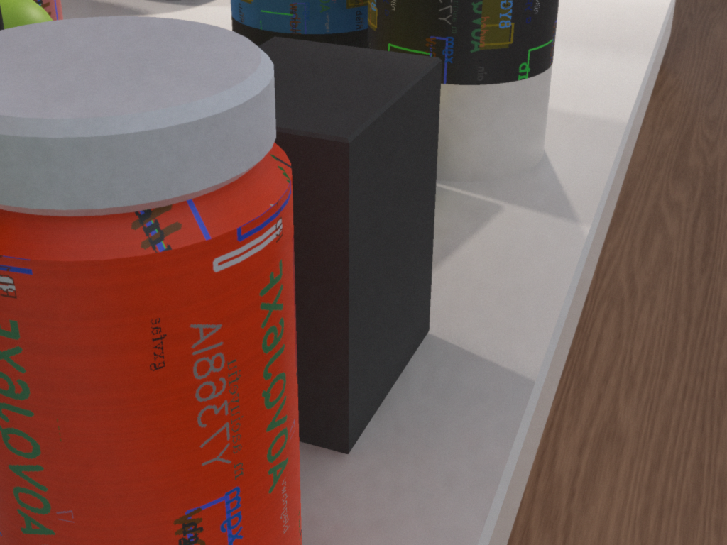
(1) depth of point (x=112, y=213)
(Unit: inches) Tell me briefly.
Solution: Roughly 5.9 inches.
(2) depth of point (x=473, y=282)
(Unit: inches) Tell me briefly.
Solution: Roughly 13.4 inches.
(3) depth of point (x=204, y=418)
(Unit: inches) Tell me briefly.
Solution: Roughly 6.7 inches.
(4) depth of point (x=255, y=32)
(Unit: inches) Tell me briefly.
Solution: Roughly 18.0 inches.
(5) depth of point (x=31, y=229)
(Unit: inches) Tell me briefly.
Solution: Roughly 5.9 inches.
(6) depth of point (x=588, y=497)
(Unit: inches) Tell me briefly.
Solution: Roughly 57.0 inches.
